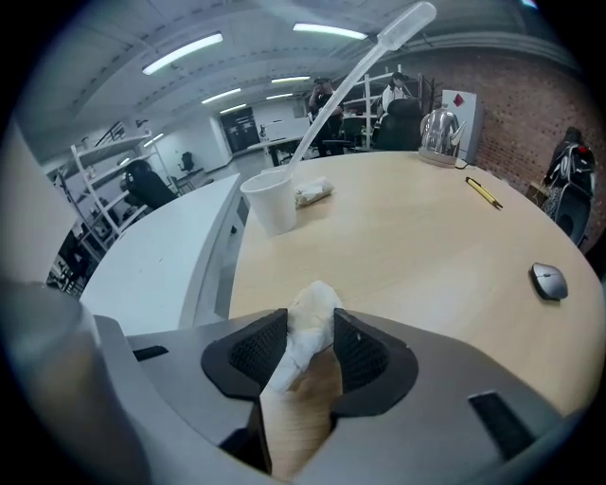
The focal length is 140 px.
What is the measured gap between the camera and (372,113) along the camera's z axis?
242.6 centimetres

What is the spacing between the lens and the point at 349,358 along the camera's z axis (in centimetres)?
7.6

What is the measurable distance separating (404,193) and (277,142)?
2.044 metres

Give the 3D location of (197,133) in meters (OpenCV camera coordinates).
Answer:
(-4.157, -4.003, 3.711)

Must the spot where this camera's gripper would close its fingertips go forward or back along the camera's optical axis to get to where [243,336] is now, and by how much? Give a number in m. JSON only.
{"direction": "back", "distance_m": 0.044}

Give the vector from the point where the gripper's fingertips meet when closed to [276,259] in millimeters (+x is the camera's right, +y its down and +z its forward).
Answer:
(-30, -32, 54)

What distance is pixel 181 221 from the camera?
0.291m

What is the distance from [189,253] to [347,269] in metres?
0.231

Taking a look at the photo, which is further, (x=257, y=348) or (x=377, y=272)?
(x=377, y=272)

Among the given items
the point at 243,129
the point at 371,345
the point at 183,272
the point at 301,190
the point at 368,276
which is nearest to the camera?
the point at 371,345

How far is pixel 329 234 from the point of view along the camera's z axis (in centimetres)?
17.9

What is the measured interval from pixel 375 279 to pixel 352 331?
0.202 feet

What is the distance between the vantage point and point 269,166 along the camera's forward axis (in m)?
3.685

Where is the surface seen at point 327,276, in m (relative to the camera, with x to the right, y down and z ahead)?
(0.017, 0.034, 0.136)

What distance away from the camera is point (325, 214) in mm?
211

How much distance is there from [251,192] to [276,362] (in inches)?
6.44

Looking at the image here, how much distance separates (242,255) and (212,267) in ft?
0.281

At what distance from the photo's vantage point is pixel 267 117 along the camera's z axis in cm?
439.8

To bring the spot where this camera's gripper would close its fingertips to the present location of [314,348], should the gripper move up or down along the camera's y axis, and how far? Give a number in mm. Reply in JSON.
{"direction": "down", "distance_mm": 32}

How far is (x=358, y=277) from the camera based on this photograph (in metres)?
0.130

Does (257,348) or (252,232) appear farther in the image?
(252,232)

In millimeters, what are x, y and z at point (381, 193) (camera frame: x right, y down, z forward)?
(128, -85, 235)

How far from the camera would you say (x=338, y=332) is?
0.095 m

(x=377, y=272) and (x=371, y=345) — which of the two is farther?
(x=377, y=272)

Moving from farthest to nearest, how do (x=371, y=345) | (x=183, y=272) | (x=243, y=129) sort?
(x=243, y=129) > (x=183, y=272) > (x=371, y=345)

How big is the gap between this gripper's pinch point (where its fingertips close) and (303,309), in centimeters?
0.7

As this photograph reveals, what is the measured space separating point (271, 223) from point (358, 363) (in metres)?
0.167
